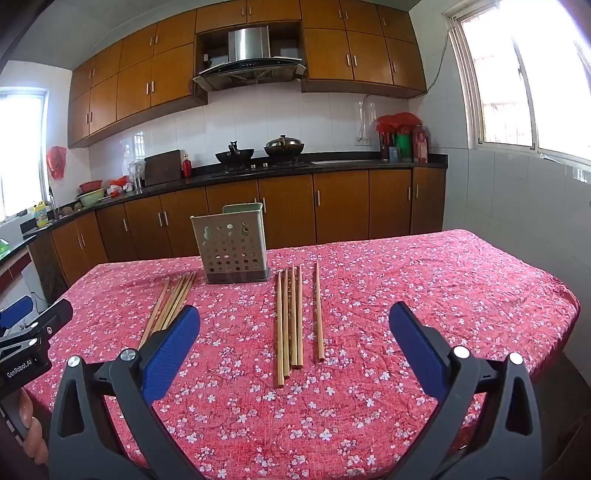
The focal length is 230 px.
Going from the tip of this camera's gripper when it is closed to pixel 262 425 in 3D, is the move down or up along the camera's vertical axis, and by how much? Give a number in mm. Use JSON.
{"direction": "down", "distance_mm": 146}

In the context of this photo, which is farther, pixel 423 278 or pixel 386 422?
pixel 423 278

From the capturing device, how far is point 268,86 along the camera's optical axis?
174.8 centimetres

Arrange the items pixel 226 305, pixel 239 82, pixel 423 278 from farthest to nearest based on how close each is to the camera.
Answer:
pixel 239 82, pixel 423 278, pixel 226 305

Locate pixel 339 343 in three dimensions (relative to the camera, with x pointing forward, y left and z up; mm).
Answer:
(270, -57, -133)

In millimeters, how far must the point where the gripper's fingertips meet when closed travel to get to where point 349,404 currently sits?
155

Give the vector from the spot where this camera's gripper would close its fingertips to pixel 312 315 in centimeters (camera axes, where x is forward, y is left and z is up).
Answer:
(20.2, -2.5, -7.7)

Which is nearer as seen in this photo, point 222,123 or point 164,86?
point 164,86

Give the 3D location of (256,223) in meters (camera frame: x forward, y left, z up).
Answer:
(0.394, 0.068, 0.029)

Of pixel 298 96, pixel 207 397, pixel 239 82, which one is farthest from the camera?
pixel 298 96

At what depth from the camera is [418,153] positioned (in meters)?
1.64

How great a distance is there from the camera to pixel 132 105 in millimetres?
1335

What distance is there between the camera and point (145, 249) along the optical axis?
1583 mm

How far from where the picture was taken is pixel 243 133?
1882mm

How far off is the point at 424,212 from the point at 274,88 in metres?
1.73

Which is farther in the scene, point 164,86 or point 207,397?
point 164,86

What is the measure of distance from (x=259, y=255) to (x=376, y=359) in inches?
10.76

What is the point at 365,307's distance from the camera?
33.4cm

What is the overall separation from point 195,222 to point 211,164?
71.10 inches

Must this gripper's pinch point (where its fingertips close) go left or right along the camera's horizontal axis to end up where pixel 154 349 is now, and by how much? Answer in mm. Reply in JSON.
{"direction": "left", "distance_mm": 54}

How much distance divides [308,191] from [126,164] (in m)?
1.97

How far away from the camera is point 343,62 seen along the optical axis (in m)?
1.40

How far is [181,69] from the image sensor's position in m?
1.29

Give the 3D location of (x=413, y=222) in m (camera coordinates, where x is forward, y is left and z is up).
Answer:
(1.697, -0.973, 0.146)

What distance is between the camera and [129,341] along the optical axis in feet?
0.86

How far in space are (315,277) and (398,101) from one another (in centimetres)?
230.6

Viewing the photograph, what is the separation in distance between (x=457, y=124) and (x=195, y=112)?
2284 mm
